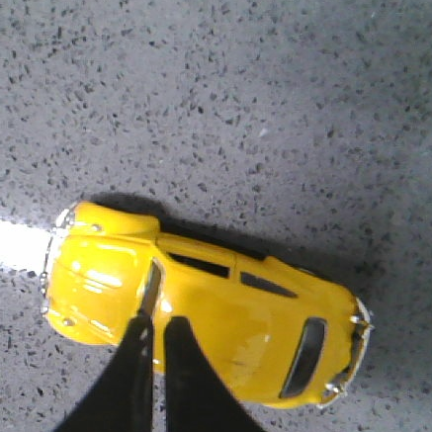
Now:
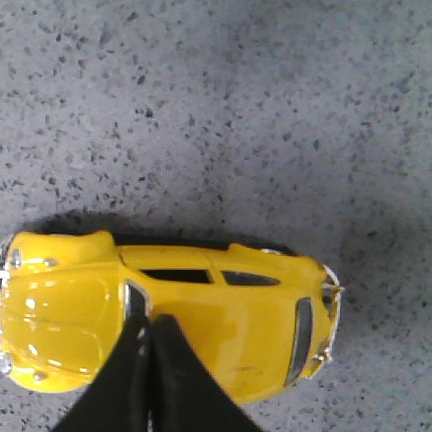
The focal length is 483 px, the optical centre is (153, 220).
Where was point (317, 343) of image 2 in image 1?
moved
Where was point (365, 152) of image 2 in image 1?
out of view
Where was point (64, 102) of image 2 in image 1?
[396, 163]
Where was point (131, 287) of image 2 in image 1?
moved
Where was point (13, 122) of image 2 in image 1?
[345, 173]
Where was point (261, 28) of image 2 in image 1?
out of view
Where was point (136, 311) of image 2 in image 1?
moved
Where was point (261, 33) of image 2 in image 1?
out of view
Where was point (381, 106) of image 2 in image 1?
out of view
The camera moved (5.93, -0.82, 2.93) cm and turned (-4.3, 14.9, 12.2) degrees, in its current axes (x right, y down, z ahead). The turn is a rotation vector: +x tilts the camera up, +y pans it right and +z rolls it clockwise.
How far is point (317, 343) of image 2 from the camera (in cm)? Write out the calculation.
In image 1: it moved, so can't triangulate
Estimated depth ≈ 14.2 cm
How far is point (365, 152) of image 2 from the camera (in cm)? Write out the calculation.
In image 1: out of view, so can't triangulate
Estimated depth ≈ 17.4 cm
